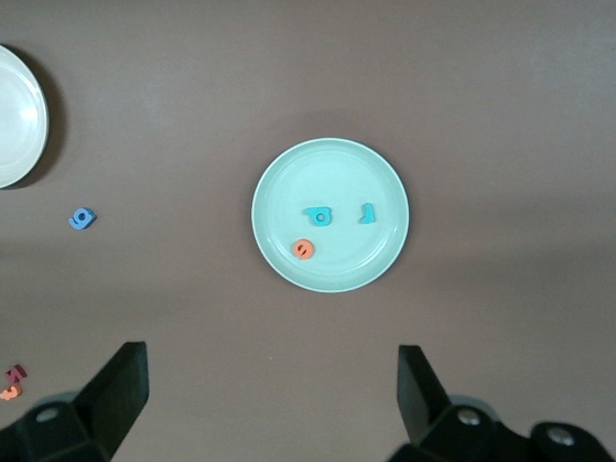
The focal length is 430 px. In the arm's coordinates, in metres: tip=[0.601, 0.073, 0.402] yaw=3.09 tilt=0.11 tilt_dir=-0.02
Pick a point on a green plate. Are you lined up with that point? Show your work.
Green plate: pixel (332, 215)
Going straight down, the gripper lands at: (325, 208)
Error right in the picture ≈ 0.008 m
Error up in the picture ≈ -0.010 m
Picture right, in the arm's axes = (cos(yaw), sin(yaw)) = (cos(3.09), sin(3.09)) = (-0.999, 0.052)
Picture up, in the arm's axes = (-sin(yaw), cos(yaw)) = (-0.052, -0.999)
Move = error right · picture right + error up · picture up = 0.008 · (-0.999, 0.052) + (-0.010) · (-0.052, -0.999) = (-0.007, 0.010) m
Target = tip + move = (0.601, 0.073) + (-0.007, 0.010) = (0.594, 0.083) m
Length of the move = √((-0.007)² + 0.010²) = 0.012 m
Lined up (within 0.02 m)? 0.012 < 0.02, so yes
